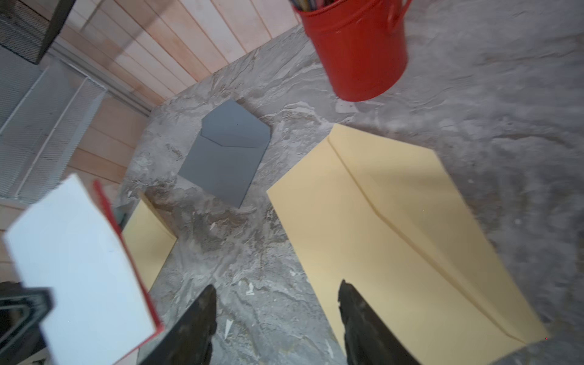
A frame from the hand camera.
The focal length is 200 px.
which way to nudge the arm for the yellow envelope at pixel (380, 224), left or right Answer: Going by the photo, right.
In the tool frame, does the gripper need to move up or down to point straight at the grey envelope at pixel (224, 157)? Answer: Move down.
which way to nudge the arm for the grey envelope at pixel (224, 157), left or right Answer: Going by the photo, left.
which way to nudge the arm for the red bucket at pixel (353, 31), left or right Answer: Going by the photo, right.
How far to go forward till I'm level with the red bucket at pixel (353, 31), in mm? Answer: Still 163 millimeters.
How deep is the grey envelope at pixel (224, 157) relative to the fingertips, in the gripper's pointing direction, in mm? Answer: 296 millimeters in the pointing direction.
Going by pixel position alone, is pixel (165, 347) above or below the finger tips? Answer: Pixel (165, 347) appears below the finger tips in the picture.
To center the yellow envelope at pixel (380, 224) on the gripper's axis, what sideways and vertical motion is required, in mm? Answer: Go 96 millimeters right and 37 millimeters down.
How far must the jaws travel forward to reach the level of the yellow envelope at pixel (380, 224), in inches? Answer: The yellow envelope at pixel (380, 224): 3.8 inches.
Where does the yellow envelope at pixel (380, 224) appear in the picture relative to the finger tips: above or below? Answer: The yellow envelope at pixel (380, 224) appears above the finger tips in the picture.
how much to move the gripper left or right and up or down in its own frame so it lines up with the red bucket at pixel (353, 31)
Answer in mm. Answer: It's 66 millimeters right and 119 millimeters up.
